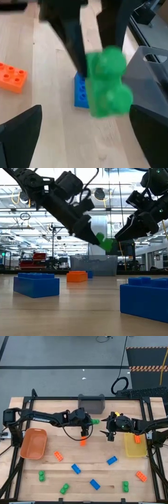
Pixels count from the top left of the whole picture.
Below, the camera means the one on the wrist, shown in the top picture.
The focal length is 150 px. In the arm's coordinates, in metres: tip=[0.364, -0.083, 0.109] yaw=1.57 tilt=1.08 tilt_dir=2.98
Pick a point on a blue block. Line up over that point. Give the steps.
Blue block: pixel (80, 91)
Going straight down, the gripper lands at: (52, 154)
Offset right in the picture ≈ 0.034 m
Offset up in the picture ≈ 0.095 m
Picture right, in the arm's axes = (cos(yaw), sin(yaw)) = (cos(1.57), sin(1.57)) = (0.001, 1.000)
Picture up, in the arm's axes = (-sin(yaw), cos(yaw)) = (-1.000, 0.001)
Move = offset right · picture right + offset up · picture up = 0.034 · (0.001, 1.000) + 0.095 · (-1.000, 0.001) = (-0.095, 0.034) m
New position = tip + move = (0.364, -0.083) + (-0.095, 0.034) = (0.269, -0.049) m
Distance to move = √((-0.095)² + 0.034²) = 0.101 m
Lined up before moving (within 0.02 m)? 0.101 ≥ 0.02, so no
